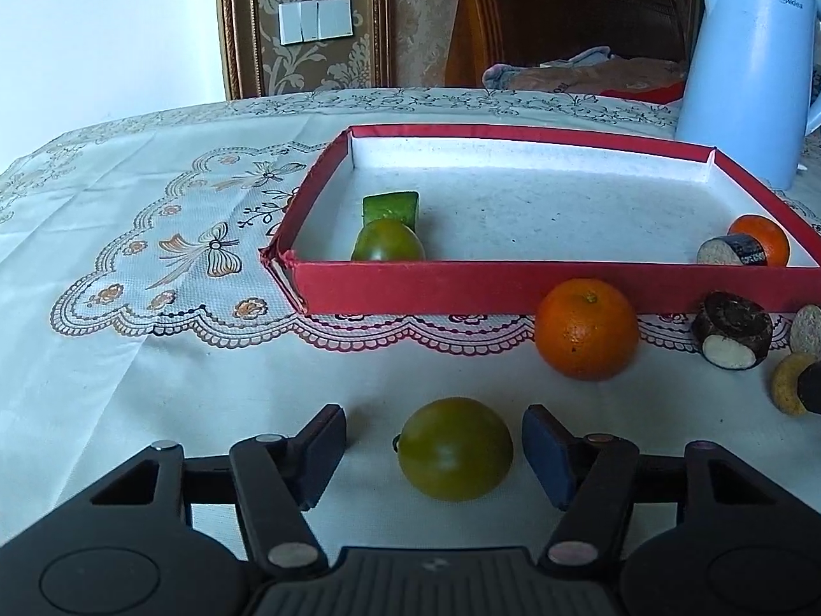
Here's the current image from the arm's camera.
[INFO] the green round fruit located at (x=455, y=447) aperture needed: 3.4 cm.
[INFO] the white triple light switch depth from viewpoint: 83.9 cm.
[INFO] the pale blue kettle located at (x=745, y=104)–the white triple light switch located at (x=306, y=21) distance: 83.3 cm.
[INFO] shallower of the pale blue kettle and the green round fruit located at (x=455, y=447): The green round fruit.
